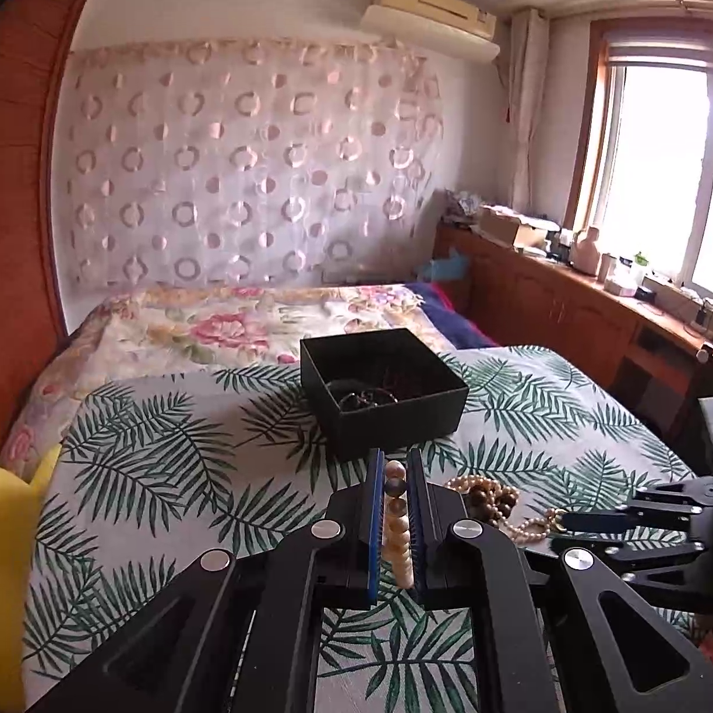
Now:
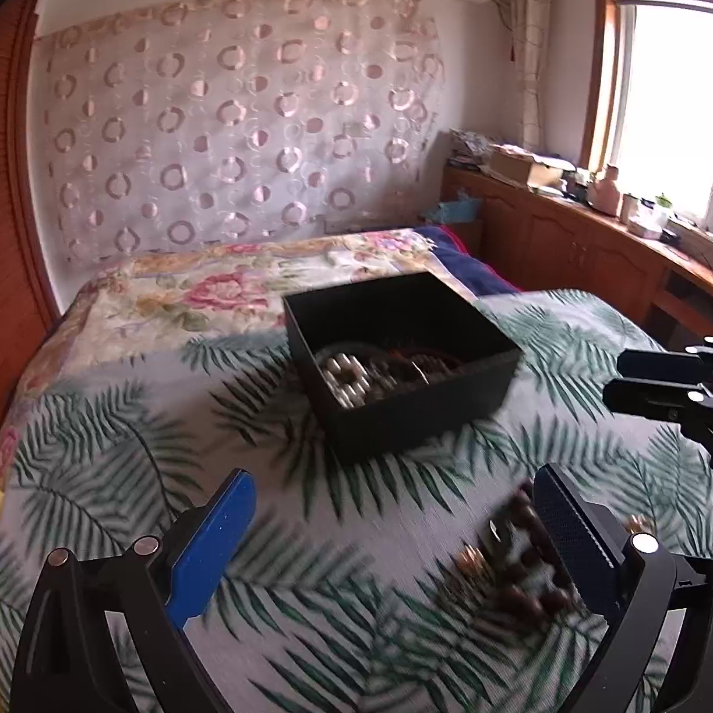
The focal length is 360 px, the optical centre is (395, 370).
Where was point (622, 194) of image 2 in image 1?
[601, 254]
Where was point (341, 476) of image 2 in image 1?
[337, 468]
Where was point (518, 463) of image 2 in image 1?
[464, 467]
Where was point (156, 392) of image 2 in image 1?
[196, 402]
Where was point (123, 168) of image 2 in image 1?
[138, 198]
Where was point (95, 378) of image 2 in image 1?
[140, 387]
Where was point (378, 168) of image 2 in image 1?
[375, 223]
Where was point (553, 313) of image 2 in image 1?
[509, 364]
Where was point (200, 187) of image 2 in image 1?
[208, 227]
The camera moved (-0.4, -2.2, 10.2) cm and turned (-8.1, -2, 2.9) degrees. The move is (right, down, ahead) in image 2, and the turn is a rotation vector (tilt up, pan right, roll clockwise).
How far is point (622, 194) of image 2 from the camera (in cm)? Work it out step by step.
Match in image 1: (601, 254)
Lens distortion: too large to triangulate
Depth ≈ 123.3 cm
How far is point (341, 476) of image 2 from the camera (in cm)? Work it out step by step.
Match in image 1: (337, 468)
Lens distortion: small
Corrected for the turn = (337, 468) rotated by (8.1, 2, -2.9) degrees = (355, 417)
Parallax in y = 417 - 476 = -59 px
Pixels from centre = 417 - 370 = 47 px
Depth = (focal length × move down - pixels from centre × move ahead) / parallax = (360 × (-2.2) - 47 × 10.2) / (-59) = (-792 - 479.4) / (-59) = -1271.4 / (-59) = 21.5 cm
